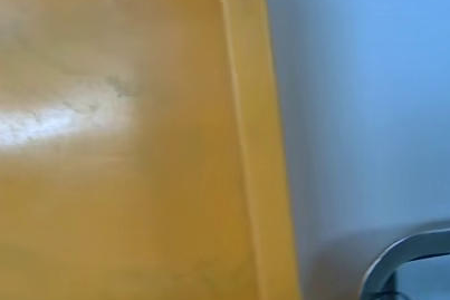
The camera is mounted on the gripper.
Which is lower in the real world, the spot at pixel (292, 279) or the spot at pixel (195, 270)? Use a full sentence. The one that's lower is the spot at pixel (195, 270).
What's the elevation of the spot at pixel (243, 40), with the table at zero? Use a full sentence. Relative to the table, the height of the spot at pixel (243, 40) is 6.7 cm.
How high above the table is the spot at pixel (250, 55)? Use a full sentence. The spot at pixel (250, 55) is 6.7 cm above the table.
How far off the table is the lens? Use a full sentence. The lens's height over the table is 23.6 cm.
